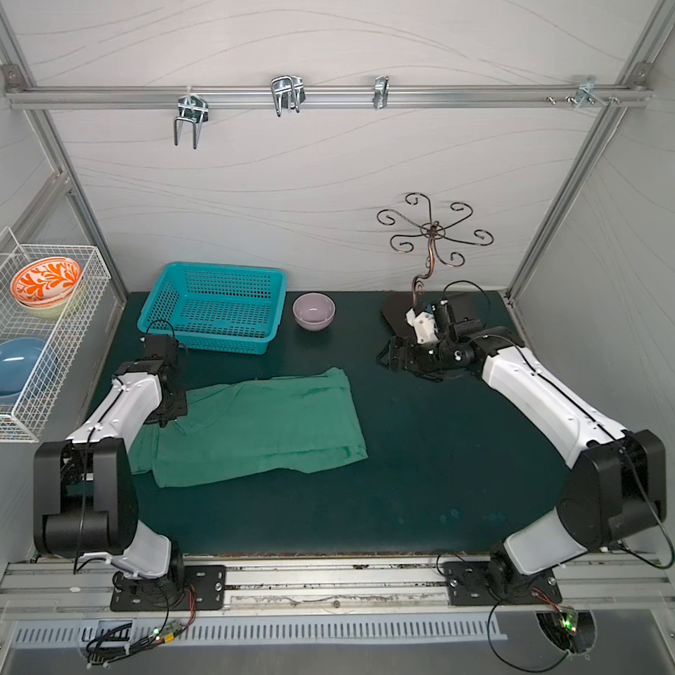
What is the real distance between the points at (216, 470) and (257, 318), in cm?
45.5
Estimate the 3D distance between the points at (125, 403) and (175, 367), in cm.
20.0
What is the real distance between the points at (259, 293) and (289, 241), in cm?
17.8
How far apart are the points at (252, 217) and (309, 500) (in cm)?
70.5
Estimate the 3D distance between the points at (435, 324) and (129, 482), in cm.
52.0
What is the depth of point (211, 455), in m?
0.867
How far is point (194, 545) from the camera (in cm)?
85.7
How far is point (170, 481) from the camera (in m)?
0.861
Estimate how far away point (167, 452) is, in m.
0.867
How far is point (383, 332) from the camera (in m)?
1.166
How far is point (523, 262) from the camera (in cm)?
117.5
